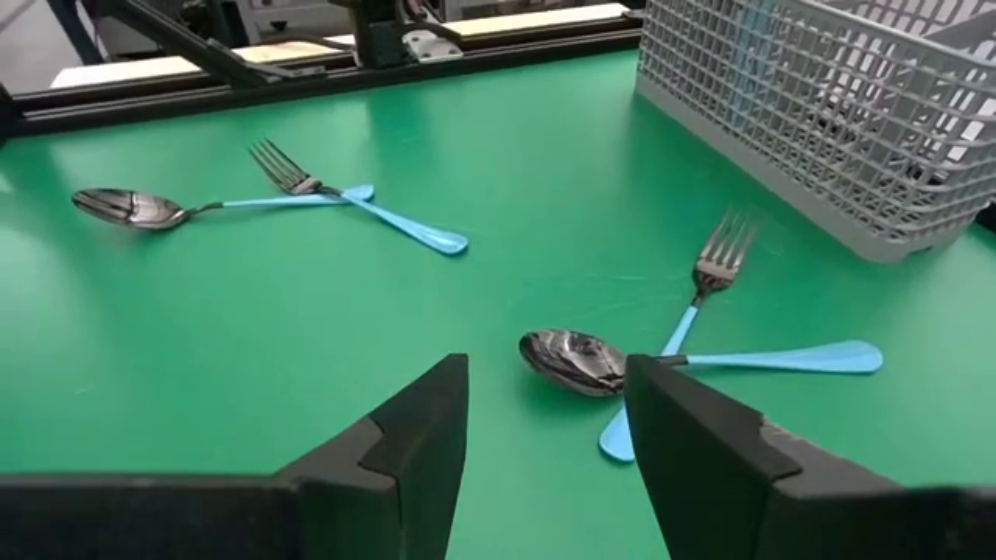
Q: Does the fork at 296,181 appear on the right-hand side relative to the gripper? Answer in JSON.
A: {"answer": false}
Q: How far forward until the jaws are level with the light blue handle at 852,357? Measure in cm. Answer in JSON.
A: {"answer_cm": 15.0}
Q: My fingers vs the light blue handle at 852,357: how far apart, left to right? Measure in cm. Answer in JSON. Count right as positive.
A: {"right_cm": 18.5}
